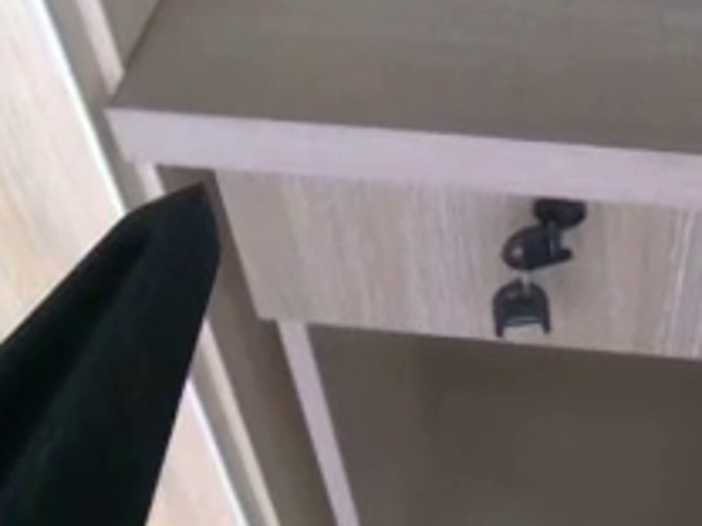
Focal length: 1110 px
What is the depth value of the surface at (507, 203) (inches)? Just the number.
17.8
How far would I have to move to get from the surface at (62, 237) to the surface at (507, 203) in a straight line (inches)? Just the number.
7.8
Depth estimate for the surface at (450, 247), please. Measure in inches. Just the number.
19.0
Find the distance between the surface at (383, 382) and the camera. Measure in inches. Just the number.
30.2
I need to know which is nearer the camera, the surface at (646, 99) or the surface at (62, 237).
surface at (646, 99)
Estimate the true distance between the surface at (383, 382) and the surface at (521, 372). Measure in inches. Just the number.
11.4
